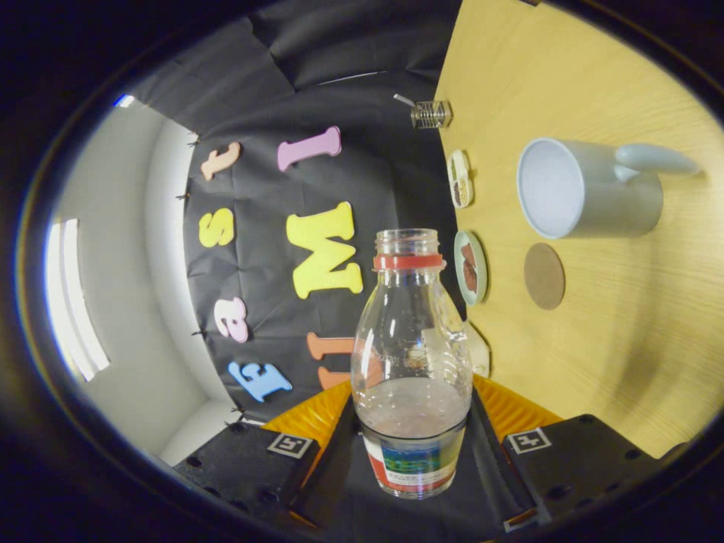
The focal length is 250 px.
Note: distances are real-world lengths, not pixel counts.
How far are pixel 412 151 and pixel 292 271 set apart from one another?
2.249ft

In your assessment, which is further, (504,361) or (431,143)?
(431,143)

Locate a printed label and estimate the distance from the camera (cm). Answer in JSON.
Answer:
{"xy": [413, 466], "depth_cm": 8.1}

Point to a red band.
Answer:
(407, 261)

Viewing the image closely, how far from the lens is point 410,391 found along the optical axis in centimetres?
8.4

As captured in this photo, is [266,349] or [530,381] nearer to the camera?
[530,381]

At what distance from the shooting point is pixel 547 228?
0.127 metres

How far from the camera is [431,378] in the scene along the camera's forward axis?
3.30 inches

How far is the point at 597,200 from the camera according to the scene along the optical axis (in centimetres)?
8.0

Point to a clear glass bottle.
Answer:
[412, 354]

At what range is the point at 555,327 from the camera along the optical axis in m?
0.247

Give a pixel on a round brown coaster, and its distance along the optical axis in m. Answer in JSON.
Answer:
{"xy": [544, 275], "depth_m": 0.265}

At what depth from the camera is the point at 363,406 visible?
0.093 m

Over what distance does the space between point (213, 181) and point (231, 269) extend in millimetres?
563

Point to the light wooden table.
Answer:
(644, 339)

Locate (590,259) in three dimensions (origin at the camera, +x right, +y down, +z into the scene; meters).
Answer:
(0.218, -0.018, 0.164)

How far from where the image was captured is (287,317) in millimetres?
992

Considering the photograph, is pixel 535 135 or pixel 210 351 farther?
pixel 210 351

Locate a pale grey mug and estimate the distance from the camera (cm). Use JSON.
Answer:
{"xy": [587, 188], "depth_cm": 7.9}

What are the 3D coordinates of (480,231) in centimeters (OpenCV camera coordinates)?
(27.5, -11.3, 52.7)

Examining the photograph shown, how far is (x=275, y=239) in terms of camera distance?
38.13 inches

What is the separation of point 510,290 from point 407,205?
0.512m

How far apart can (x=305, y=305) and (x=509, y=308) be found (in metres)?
0.746
